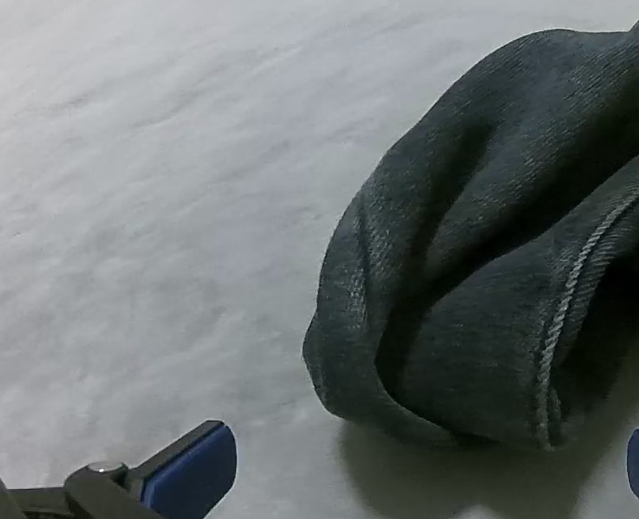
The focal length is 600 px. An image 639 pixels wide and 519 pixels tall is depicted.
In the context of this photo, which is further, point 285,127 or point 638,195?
point 285,127

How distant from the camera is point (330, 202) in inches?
12.83

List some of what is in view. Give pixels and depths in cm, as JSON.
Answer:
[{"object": "grey bed sheet", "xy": [103, 116], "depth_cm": 44.7}]

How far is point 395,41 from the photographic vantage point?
1.447 feet

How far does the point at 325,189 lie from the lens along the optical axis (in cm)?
33.4

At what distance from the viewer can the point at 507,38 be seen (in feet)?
1.39

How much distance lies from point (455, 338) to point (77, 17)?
0.67m

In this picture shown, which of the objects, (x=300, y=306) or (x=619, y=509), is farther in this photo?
(x=300, y=306)

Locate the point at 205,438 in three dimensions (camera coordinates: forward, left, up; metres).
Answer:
(0.128, 0.026, -0.039)

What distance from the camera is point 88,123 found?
0.44 m

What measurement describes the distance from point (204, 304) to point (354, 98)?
0.18m

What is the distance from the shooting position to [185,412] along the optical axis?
252 mm

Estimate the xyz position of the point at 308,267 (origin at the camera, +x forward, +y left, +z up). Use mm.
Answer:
(296, 6, -4)

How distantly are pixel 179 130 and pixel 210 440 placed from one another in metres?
0.32

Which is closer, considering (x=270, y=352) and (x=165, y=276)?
(x=270, y=352)

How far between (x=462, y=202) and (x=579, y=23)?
36.3cm

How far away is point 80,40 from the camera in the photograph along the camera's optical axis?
57.5 cm

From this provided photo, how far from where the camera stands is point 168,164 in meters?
0.38
